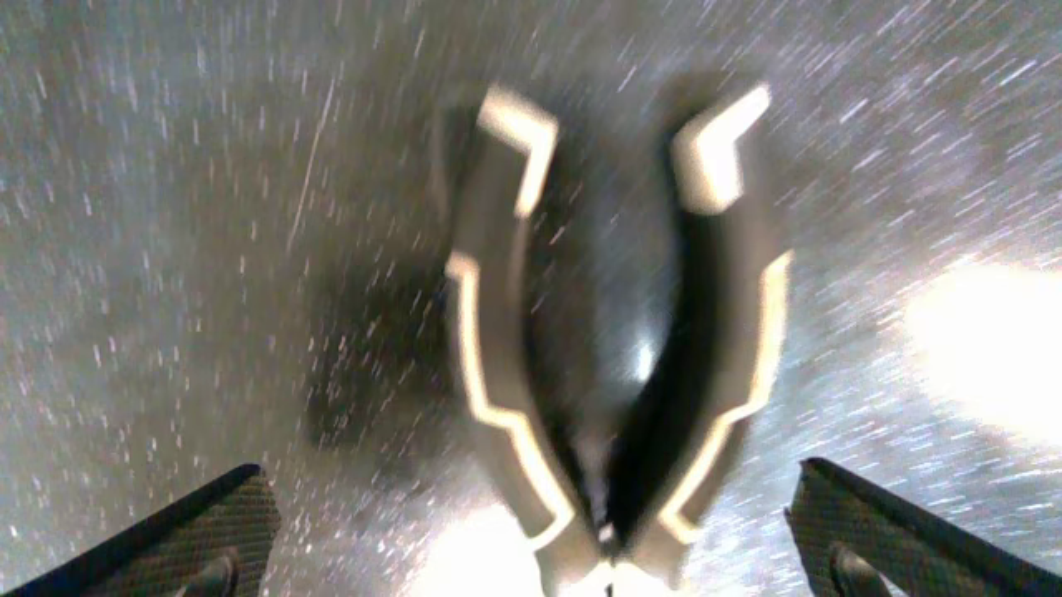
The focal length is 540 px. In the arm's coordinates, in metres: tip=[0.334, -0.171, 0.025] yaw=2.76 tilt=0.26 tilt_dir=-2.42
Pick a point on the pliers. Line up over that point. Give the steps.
Pliers: at (722, 315)
Going straight down, the gripper lands at: (520, 495)
Error right in the image ≈ 0.035 m
Error up in the image ≈ 0.033 m
Image right, in the arm's axes = (cos(yaw), sin(yaw)) = (cos(2.76), sin(2.76)) = (-0.928, 0.372)
Image up, in the arm's axes = (-sin(yaw), cos(yaw)) = (-0.372, -0.928)
Move = error right * image right + error up * image up = 0.035 * (-0.928, 0.372) + 0.033 * (-0.372, -0.928) = (-0.045, -0.018) m
Goal = tip + move = (0.334, -0.171) + (-0.045, -0.018) = (0.289, -0.189) m
Distance to move = sqrt((-0.045)^2 + (-0.018)^2) = 0.048 m
Lined up before the move (within 0.02 m)? 0.048 >= 0.02, so no
